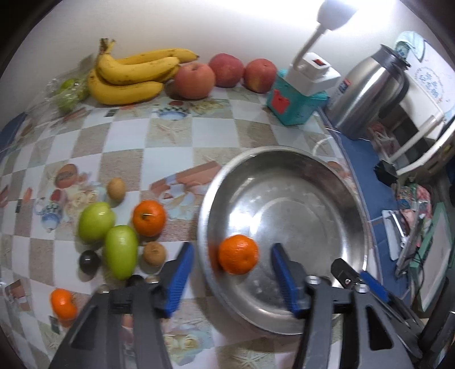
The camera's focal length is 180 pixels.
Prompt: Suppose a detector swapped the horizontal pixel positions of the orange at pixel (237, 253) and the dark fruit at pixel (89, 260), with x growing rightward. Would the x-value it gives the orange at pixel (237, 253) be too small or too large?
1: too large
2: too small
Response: 2

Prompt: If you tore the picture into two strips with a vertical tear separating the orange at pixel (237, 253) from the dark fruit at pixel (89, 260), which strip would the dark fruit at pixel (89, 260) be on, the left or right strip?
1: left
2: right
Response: 1

